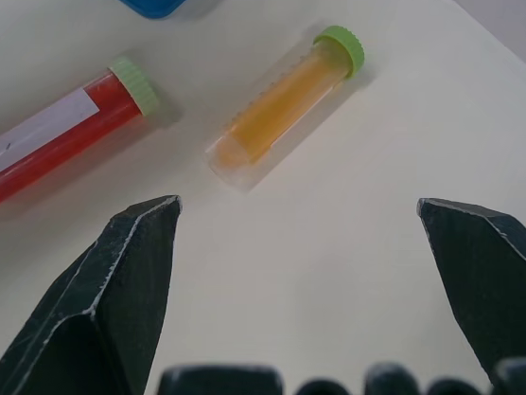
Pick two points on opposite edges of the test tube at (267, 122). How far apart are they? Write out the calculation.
Actual size ≈ 12.4 cm
Opposite edges: (217, 174), (354, 35)
Apparent size = sqrt((354 - 217)^2 + (174 - 35)^2) = 195 px
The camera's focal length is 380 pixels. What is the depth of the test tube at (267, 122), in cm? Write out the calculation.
Depth = focal length * actual size / apparent size = 380 * 12.4 / 195 = 24.2 cm
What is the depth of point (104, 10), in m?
0.245
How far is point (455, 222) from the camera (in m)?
0.084
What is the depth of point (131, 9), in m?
0.249
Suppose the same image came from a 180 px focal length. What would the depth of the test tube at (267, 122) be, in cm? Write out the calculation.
Depth = focal length * actual size / apparent size = 180 * 12.4 / 195 = 11.4 cm
